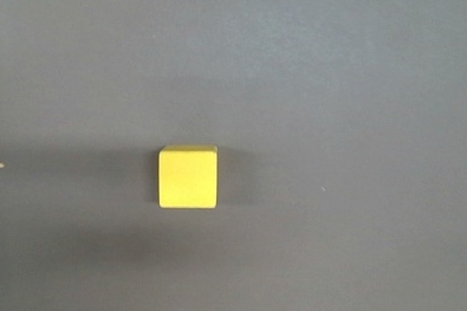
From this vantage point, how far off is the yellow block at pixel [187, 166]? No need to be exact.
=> Approx. 40 centimetres
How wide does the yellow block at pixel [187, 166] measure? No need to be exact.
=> Approx. 5 centimetres
